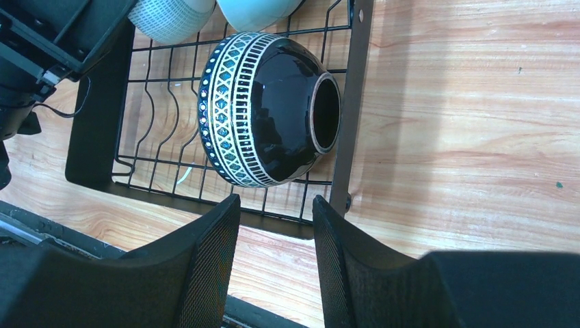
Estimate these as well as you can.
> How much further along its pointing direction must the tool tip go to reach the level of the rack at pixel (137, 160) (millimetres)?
157
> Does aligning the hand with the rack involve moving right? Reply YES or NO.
NO
